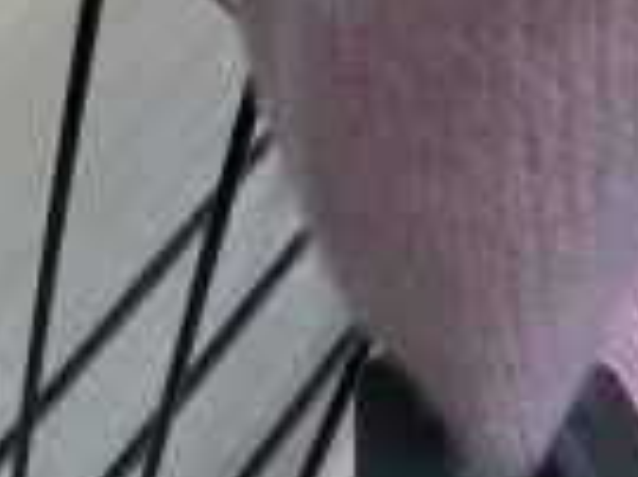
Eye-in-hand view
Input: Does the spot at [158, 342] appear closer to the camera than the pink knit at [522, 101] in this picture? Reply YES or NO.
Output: NO
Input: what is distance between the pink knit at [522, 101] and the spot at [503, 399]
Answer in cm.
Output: 2.7 cm
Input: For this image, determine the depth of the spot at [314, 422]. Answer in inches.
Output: 12.2 in
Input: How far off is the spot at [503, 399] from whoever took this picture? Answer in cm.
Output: 8.8 cm
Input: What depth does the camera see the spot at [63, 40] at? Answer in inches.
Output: 15.0 in
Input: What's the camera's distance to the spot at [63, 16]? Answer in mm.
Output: 386 mm
